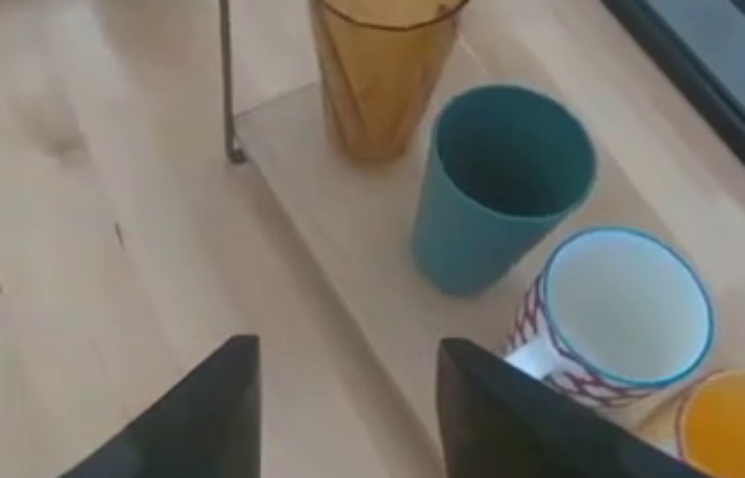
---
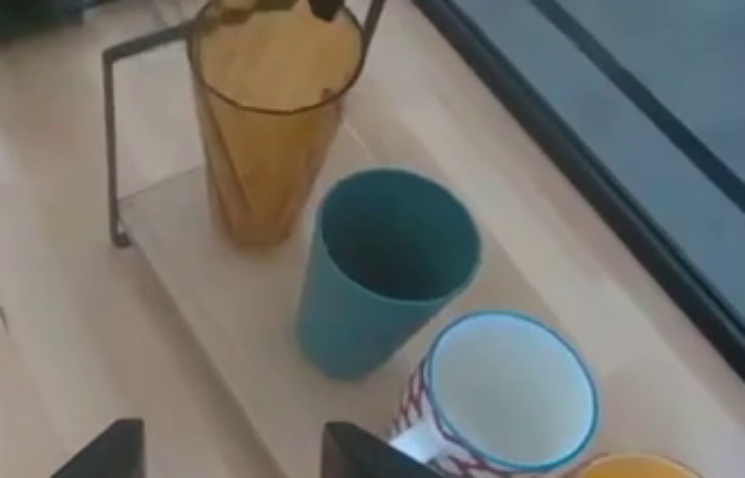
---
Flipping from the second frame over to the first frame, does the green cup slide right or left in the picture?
right

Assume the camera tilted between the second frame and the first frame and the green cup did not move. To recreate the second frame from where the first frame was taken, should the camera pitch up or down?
up

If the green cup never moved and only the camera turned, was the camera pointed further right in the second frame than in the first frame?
yes

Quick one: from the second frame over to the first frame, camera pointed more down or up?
down

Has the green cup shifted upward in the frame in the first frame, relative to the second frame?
yes

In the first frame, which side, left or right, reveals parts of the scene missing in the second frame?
left

